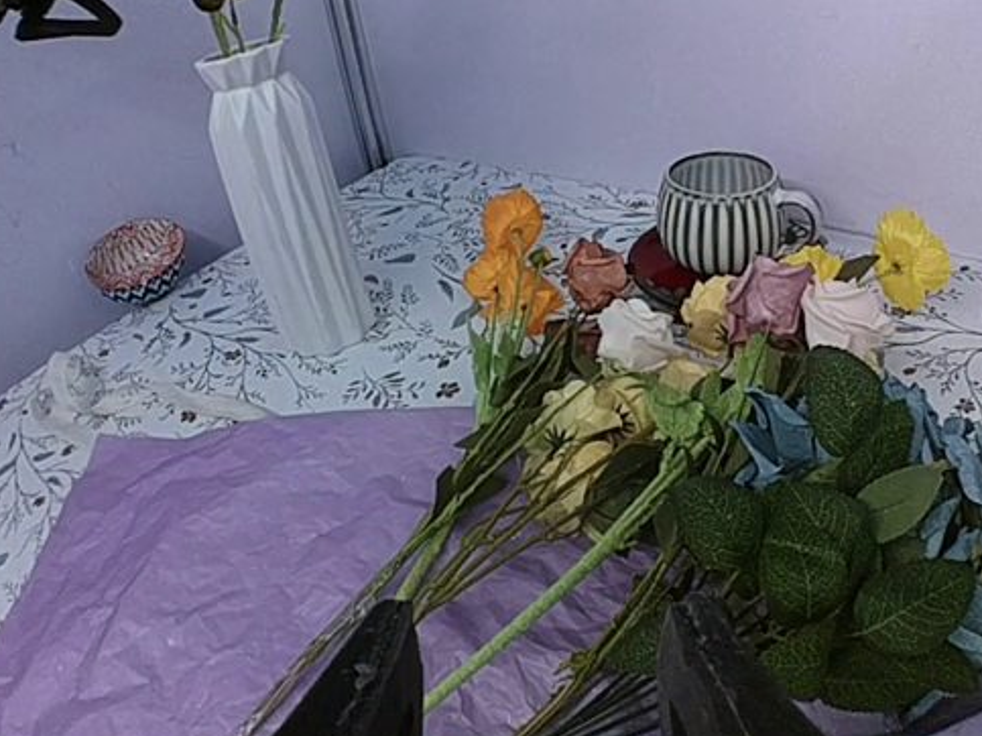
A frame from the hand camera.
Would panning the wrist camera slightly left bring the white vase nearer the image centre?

Yes.

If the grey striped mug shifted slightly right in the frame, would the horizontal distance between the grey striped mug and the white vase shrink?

No.

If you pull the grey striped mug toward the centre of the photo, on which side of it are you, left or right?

Left.

